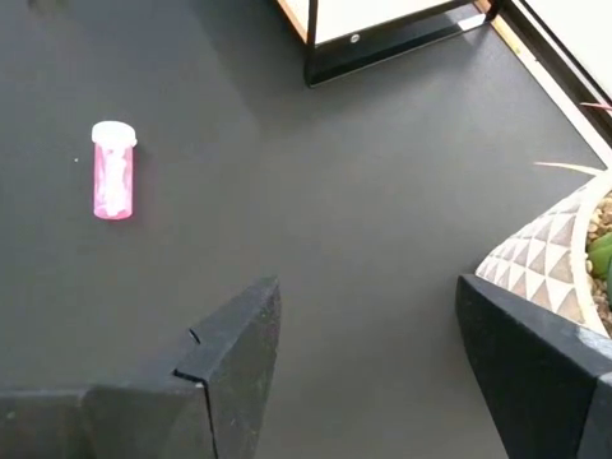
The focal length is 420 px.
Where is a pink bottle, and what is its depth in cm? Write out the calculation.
Pixel: (114, 133)
Edges: (114, 121), (114, 218)
Size in pixels = 218 − 121 = 97 px
Actual size ≈ 6.7 cm
Distance = focal length × actual size / size in pixels = 420 × 6.7 / 97 = 29.0 cm
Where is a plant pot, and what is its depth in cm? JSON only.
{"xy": [533, 265], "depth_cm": 20.3}
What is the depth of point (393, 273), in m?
0.291
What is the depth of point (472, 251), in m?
0.305
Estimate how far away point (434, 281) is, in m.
0.293
